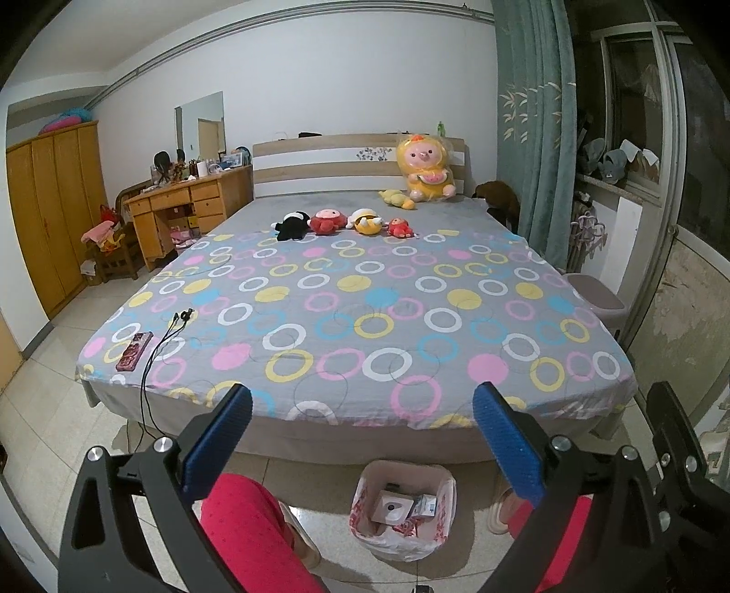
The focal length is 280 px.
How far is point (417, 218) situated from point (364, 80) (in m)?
1.340

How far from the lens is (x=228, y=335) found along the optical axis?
69.3cm

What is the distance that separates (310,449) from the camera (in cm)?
59.0

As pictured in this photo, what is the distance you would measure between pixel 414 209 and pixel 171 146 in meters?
2.467

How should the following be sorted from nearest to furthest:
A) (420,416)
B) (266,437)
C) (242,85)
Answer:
1. (420,416)
2. (266,437)
3. (242,85)

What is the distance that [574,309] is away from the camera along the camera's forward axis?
0.736 metres

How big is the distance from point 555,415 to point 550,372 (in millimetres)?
105

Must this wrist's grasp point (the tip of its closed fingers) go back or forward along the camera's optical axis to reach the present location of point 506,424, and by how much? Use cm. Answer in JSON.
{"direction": "back", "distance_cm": 4.3}

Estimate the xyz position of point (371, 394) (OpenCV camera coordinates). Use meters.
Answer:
(0.019, 0.173, 0.533)

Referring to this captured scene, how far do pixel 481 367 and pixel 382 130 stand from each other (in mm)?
2070

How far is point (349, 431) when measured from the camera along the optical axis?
0.527 m

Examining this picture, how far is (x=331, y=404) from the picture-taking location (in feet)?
1.704

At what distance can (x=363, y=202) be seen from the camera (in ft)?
6.129

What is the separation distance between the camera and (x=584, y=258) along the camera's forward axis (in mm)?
1260

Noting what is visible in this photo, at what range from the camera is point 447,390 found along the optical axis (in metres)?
0.532

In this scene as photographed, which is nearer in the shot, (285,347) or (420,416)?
(420,416)

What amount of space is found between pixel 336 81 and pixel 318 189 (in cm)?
96.1

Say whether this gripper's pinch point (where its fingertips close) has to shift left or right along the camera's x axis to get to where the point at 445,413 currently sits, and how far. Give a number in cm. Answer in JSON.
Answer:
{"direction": "right", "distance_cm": 16.2}

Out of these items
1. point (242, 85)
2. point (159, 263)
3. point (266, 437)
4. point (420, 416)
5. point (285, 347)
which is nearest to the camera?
point (420, 416)

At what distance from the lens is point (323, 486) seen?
754 mm

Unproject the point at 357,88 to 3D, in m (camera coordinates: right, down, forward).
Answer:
(-0.036, -1.751, 1.744)

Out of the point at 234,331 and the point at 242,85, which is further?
the point at 242,85

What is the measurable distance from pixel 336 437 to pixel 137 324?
2.552 ft

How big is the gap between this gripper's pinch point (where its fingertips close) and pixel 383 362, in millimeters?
487

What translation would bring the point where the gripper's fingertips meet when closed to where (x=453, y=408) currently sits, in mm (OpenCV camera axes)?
(180, 164, 373)

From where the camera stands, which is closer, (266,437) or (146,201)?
(266,437)

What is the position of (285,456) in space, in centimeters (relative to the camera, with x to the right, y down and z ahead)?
(-19.6, 38.6, 63.1)
